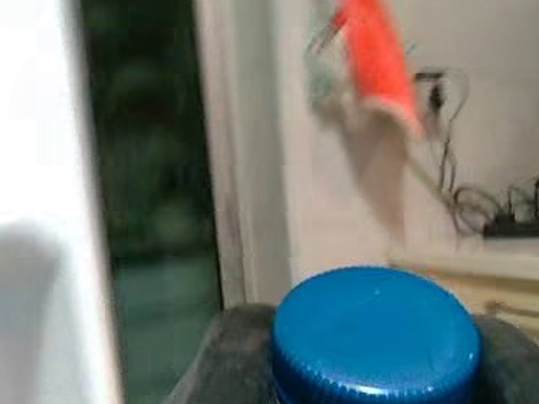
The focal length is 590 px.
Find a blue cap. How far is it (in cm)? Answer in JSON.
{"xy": [377, 351], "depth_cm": 7.5}
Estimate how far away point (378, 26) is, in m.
0.841
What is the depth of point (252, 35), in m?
0.876
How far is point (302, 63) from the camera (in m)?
0.875
